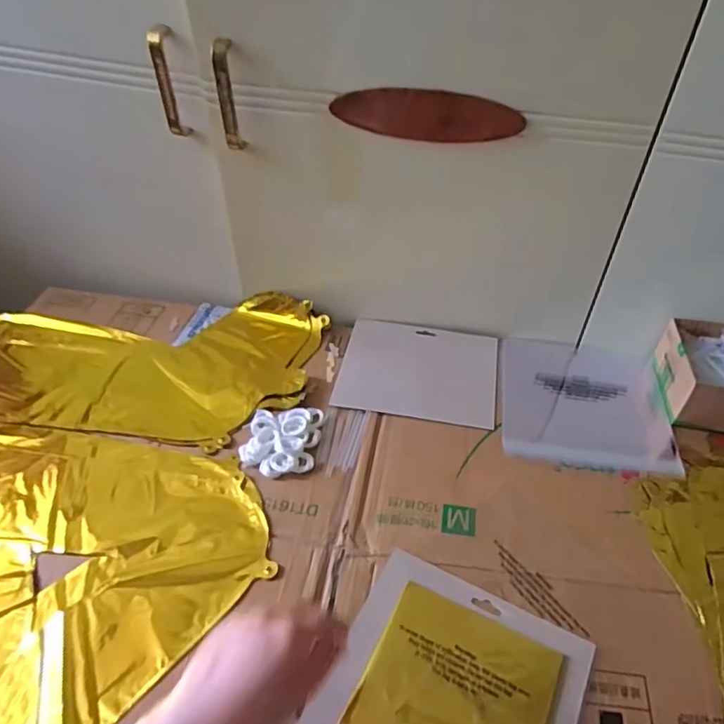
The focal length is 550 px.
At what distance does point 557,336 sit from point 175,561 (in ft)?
1.748

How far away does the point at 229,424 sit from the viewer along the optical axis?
62.4 centimetres

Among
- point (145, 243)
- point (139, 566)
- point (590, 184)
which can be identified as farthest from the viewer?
point (145, 243)

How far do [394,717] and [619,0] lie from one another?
2.497 ft

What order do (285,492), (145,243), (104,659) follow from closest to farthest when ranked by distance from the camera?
(104,659) → (285,492) → (145,243)

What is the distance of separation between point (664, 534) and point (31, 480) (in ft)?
2.066

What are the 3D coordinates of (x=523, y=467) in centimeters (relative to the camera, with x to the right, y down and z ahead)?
(17.9, 11.7, 58.3)

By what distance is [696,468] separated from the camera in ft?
1.897

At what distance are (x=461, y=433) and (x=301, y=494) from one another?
7.52 inches

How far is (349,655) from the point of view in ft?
1.465

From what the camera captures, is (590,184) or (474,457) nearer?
(474,457)

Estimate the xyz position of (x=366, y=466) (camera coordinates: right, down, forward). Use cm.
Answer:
(0.9, 11.3, 58.6)

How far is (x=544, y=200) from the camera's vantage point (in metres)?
0.679

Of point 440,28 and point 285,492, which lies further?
point 440,28

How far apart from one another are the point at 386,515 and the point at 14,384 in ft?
1.516

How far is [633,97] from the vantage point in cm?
64.0

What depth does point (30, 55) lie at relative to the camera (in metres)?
1.089

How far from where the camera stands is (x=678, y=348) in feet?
2.060

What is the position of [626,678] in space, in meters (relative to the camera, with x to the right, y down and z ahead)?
(0.222, 0.265, 0.428)

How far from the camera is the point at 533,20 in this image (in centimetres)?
66.8

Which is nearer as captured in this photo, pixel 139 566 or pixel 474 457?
pixel 139 566

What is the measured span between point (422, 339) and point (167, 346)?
12.70 inches

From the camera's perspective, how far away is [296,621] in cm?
35.2
